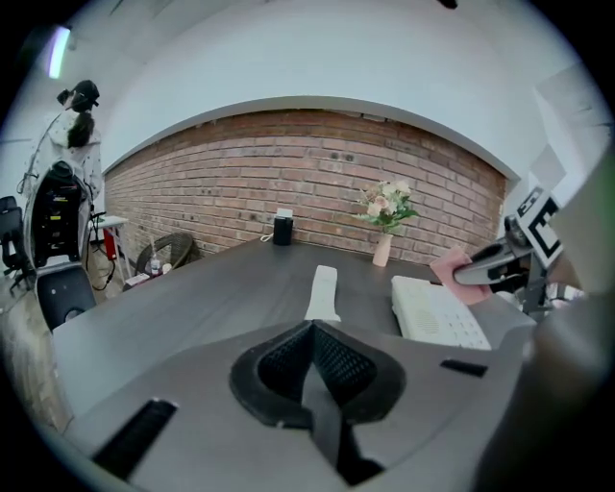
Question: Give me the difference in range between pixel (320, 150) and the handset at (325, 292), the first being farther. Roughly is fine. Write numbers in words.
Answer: thirty-five centimetres

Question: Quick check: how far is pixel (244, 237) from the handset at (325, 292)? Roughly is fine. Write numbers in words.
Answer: sixty-seven centimetres

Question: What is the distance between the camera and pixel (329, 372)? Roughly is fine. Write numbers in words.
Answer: seven centimetres

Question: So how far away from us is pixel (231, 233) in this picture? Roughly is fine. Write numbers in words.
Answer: eighty centimetres

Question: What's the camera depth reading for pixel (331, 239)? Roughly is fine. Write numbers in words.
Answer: seventy-one centimetres

